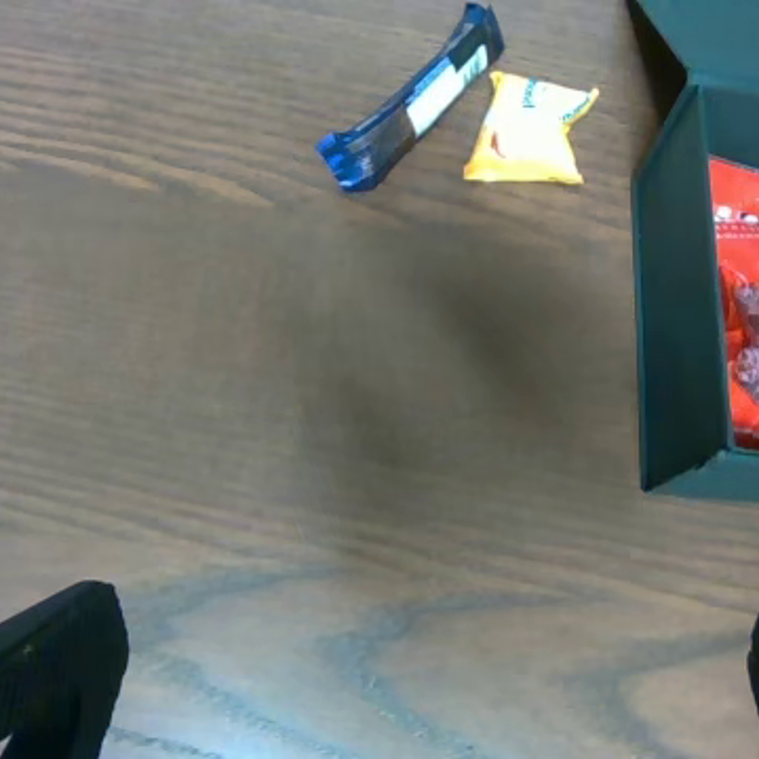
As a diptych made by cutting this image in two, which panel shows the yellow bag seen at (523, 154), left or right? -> right
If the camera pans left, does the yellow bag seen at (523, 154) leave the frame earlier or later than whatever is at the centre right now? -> earlier
